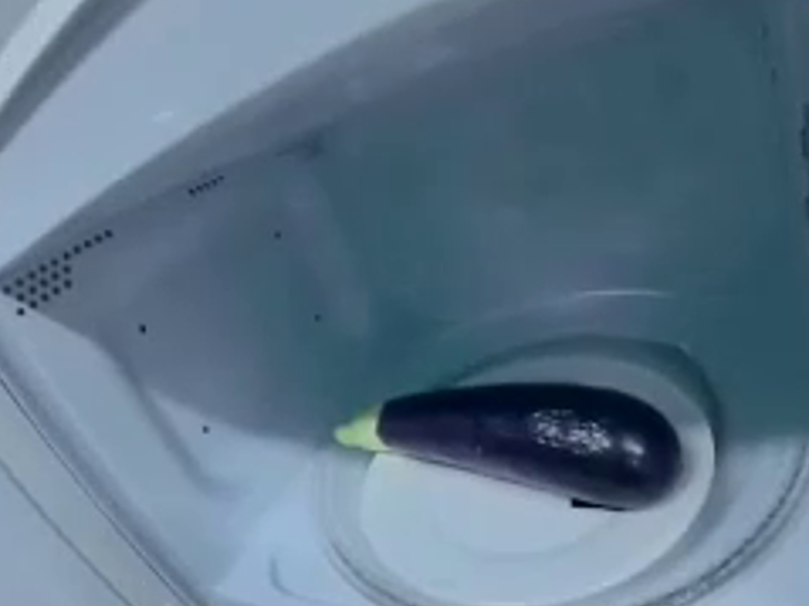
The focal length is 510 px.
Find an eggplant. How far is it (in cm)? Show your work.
Pixel: (529, 441)
Endpoints: (504, 481), (523, 385)
Apparent size = sqrt((523 - 504)^2 + (481 - 385)^2) = 98 px
True size ≈ 4.1 cm
Depth = focal length * true size / apparent size = 510 * 4.1 / 98 = 21.3 cm
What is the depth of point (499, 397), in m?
0.215
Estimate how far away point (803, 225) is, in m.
0.194
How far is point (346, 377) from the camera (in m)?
0.368
